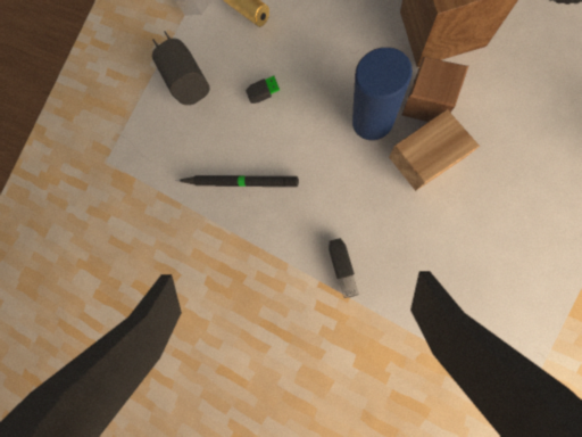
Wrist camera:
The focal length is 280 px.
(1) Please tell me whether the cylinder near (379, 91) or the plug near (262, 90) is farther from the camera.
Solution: That's the plug.
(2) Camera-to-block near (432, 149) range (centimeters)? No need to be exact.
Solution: 20 cm from the camera.
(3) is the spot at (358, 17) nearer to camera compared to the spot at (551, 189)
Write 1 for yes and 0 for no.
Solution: 0
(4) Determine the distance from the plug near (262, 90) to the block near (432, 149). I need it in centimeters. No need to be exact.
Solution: Roughly 15 cm.
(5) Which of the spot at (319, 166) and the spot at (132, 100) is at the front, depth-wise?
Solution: The spot at (319, 166) is closest.
